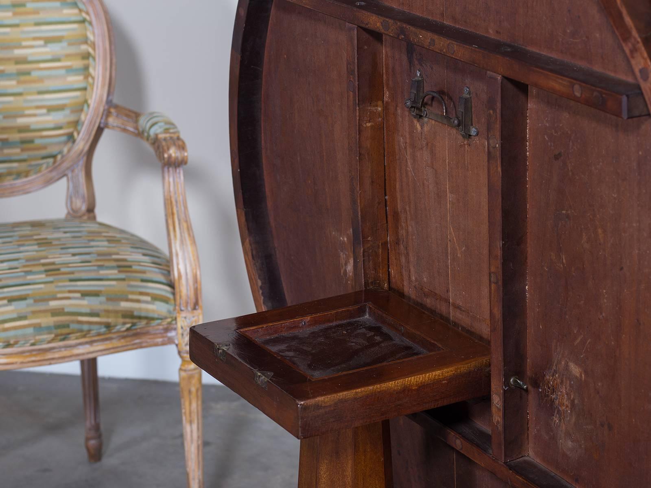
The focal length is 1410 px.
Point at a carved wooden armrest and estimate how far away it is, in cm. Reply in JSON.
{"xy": [172, 208], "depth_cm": 192.2}
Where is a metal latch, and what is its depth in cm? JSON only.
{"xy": [443, 118], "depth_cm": 147.4}
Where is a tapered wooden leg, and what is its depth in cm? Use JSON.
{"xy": [91, 408], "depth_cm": 222.3}
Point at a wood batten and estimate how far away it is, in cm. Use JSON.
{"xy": [507, 263], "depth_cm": 138.5}
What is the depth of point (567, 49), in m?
1.298
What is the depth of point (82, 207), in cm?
214.7
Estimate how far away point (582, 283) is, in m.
1.342
